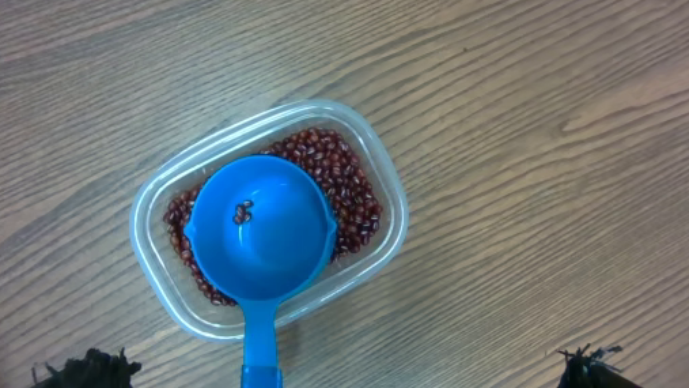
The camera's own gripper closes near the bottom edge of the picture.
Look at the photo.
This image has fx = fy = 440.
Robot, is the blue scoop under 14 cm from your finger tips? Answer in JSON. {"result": false}
